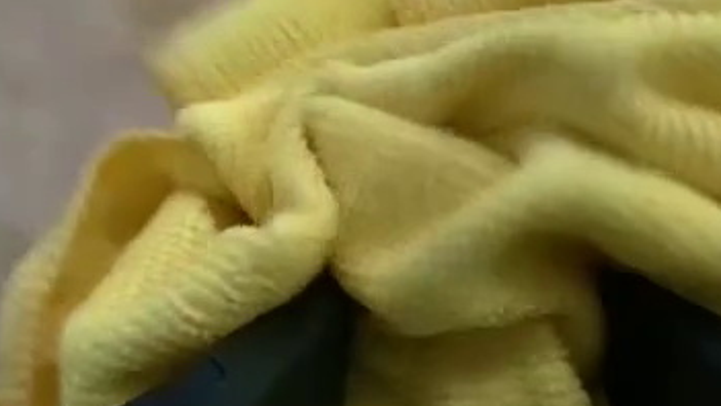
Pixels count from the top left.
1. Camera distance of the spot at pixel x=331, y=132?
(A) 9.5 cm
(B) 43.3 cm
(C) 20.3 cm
(A)
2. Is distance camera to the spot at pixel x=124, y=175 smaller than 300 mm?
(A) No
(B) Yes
(B)
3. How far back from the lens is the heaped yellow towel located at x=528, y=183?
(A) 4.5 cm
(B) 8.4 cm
(B)
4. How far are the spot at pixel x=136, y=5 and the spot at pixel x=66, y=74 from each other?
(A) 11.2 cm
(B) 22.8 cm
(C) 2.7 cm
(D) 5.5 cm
(C)
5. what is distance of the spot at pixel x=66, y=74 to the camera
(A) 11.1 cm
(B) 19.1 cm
(B)
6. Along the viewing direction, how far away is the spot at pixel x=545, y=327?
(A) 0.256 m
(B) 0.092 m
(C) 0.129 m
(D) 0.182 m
(B)
